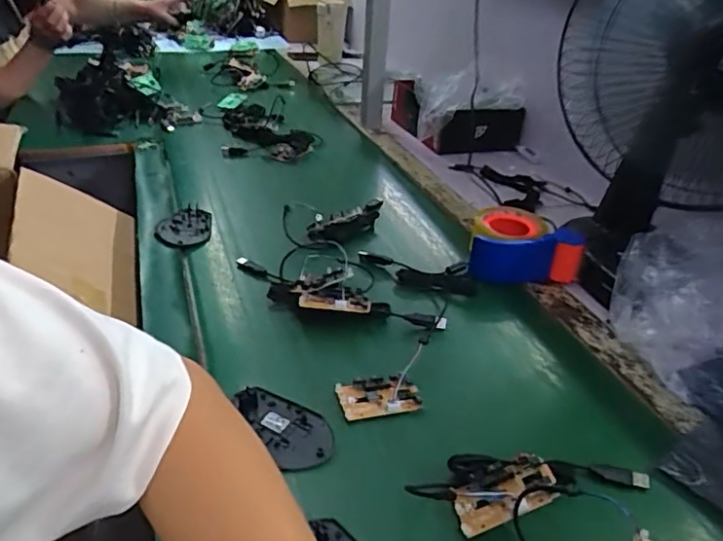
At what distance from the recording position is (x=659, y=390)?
0.59m

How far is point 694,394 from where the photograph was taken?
0.59 meters

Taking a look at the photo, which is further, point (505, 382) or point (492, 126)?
point (492, 126)

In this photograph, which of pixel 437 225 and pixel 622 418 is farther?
pixel 437 225

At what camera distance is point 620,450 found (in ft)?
1.69

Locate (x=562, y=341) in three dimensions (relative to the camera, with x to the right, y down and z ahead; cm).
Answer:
(23.3, 8.2, 66.1)

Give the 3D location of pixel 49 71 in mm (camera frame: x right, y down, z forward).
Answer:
(-767, -489, 1404)

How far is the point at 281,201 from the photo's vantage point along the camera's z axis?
890mm

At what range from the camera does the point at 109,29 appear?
1.87 metres

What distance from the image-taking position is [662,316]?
61.9 centimetres

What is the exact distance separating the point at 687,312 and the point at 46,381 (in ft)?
1.95

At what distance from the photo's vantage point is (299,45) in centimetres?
202.5

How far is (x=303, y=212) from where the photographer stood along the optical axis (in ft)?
2.70

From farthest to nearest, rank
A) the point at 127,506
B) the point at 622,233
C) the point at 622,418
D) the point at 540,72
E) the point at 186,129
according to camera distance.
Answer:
the point at 186,129 > the point at 540,72 > the point at 622,233 > the point at 622,418 > the point at 127,506

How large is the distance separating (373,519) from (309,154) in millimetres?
782

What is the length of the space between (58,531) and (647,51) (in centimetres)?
65.6

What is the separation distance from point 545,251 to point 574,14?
0.29 m

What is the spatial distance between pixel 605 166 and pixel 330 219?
368mm

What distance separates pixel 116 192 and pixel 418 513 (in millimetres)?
879

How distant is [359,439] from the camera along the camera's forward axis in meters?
0.52

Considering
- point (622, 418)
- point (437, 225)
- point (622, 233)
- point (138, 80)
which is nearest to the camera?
point (622, 418)

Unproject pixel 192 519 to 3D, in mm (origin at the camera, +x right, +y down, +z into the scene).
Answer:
(-86, 127, 292)

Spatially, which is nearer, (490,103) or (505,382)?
(505,382)
